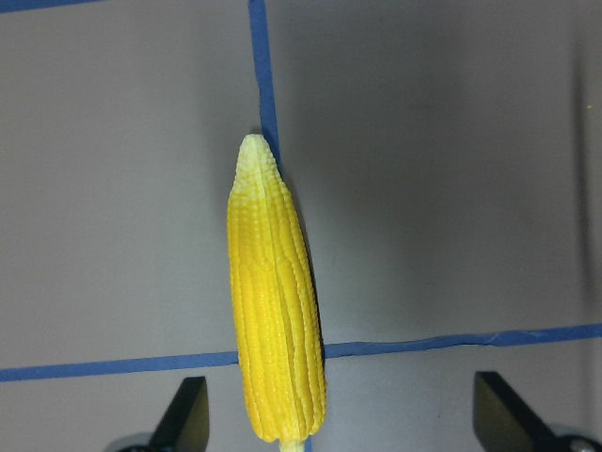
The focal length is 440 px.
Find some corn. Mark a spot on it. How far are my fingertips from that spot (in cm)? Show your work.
Where the fingertips would meet: at (337, 384), depth ≈ 16.0 cm
Corn: at (275, 312), depth ≈ 24.8 cm
Ahead = object depth − fingertip depth = 24.8 − 16.0 = 8.8 cm
Right of the fingertips ≈ -2.9 cm
Down from the fingertips ≈ -1.0 cm
Total distance = √(ahead² + right² + down²) = √(8.8² + (-2.9)² + (-1.0)²) = 9.3 cm
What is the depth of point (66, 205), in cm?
28.6
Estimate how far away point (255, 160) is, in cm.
24.4
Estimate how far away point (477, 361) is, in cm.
29.7
